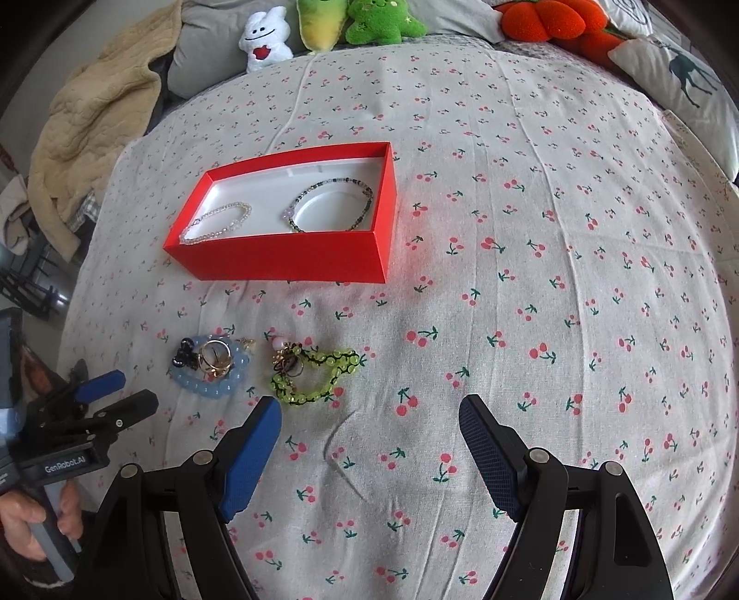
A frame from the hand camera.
Distance of point (509, 231) from the lens? In cm, please. Just the number. 19.1
What is the distance between the camera and point (296, 428)? In cm, please. Just the number. 16.7
How much is the distance from point (152, 345) to point (509, 231)? In cm, please. Just the number. 33.0
Let me know the depth of point (422, 552). In cm, please. Just the number. 12.0
depth of point (159, 335)
In cm, please. Just the number. 21.6
how much further back is point (152, 345) compared to point (471, 512)
In cm, please. Just the number. 8.9
What's the camera's distance to point (602, 216)? In cm, please. Just the number. 18.0
Not the pixel distance, the real one: how far is point (422, 552) from point (159, 335)? In cm, please. Just the number. 27.5
